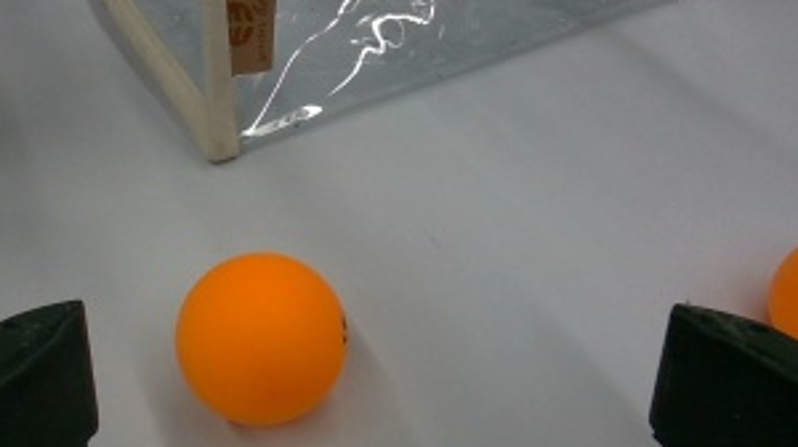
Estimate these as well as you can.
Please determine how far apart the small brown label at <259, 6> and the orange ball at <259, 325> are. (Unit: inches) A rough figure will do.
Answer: Approximately 5 inches
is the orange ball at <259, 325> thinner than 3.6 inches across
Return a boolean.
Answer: True
